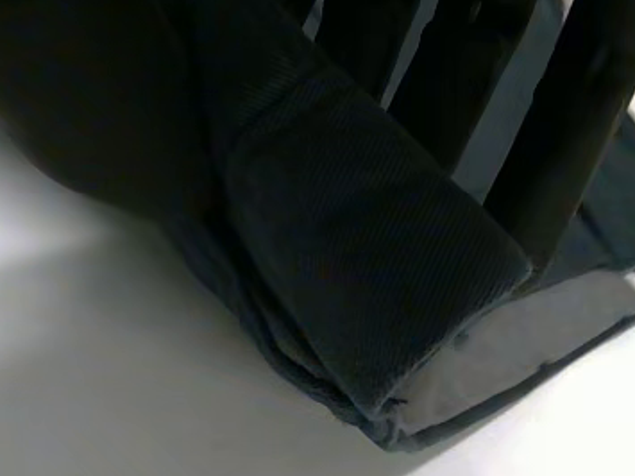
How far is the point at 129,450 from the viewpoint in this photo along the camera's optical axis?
5.31 inches

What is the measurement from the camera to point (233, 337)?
168 mm

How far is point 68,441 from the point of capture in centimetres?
12.9

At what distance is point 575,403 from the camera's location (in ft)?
0.753

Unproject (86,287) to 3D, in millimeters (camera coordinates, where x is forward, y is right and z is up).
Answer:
(155, -51, -11)

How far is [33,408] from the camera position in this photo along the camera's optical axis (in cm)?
13.0

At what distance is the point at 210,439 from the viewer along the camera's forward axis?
0.146 meters

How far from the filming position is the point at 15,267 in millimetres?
148

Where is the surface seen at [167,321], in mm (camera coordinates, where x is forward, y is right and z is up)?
(161, -35, -19)

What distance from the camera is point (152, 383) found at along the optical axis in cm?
14.8

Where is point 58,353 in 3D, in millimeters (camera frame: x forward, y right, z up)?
(141, -53, -24)

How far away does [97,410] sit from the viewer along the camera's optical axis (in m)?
0.137

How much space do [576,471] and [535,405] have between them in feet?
0.073

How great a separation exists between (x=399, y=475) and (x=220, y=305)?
0.060 metres
